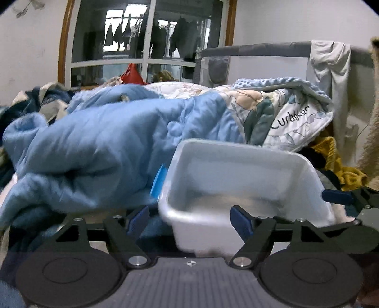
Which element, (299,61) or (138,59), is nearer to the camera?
(299,61)

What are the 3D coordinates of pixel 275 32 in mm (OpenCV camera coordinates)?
(903, -1430, 1287)

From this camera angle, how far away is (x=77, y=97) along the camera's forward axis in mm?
416

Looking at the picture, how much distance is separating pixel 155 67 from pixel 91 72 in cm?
90.0

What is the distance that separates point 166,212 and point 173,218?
0.013 metres

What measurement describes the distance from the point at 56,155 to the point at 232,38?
264.0 centimetres

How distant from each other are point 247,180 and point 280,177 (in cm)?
7.7

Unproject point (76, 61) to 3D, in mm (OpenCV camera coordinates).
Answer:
(-1472, -1380, 1625)

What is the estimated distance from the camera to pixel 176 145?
35.4 cm

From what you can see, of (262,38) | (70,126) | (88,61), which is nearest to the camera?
(70,126)

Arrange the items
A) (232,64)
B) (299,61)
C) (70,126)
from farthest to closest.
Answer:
(232,64)
(299,61)
(70,126)

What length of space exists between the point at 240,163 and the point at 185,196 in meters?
0.141

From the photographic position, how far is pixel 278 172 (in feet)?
1.143

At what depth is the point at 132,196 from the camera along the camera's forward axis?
1.122 feet

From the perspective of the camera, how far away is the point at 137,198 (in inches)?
13.66

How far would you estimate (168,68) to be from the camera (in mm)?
2368

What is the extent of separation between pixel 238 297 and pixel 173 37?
299.1 centimetres

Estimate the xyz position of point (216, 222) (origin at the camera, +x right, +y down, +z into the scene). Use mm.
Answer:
(32, 65, 206)

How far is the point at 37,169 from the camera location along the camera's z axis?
0.267 metres

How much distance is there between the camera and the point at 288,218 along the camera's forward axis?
347 mm

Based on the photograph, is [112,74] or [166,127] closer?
[166,127]

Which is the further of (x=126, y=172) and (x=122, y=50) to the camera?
(x=122, y=50)

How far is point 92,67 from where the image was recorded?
1.805 m
